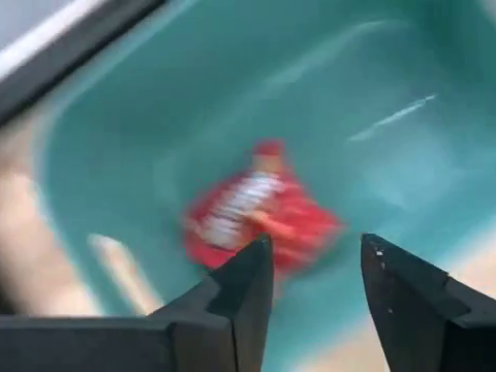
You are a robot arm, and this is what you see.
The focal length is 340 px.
| L/R offset from the gripper to the red sweet near column 260, row 203 (mm; count right as positive) | -25 |
| the red sweet near column 260, row 203 forward offset from fingertips along the gripper's axis (mm) | 74 |
